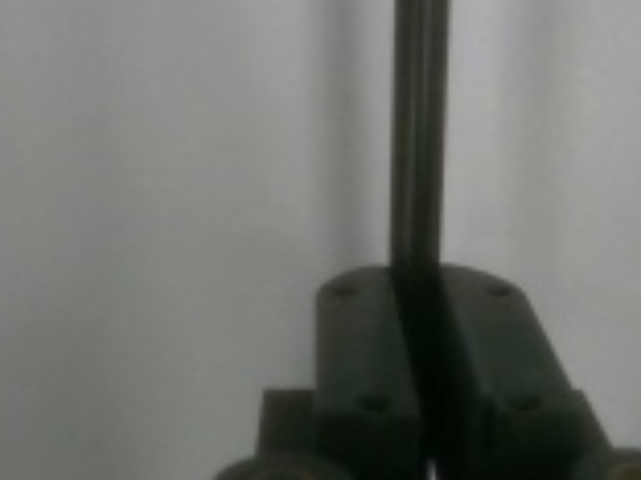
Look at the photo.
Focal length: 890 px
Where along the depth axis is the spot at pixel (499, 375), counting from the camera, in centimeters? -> 7.4 cm
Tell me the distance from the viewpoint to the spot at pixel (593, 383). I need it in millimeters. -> 138 mm
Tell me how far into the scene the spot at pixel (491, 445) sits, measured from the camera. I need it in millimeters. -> 69 mm
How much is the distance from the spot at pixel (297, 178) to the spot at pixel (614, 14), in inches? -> 2.0 in
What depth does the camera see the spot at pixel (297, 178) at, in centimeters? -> 13.2 cm
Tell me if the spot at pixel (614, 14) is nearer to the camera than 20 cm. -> yes
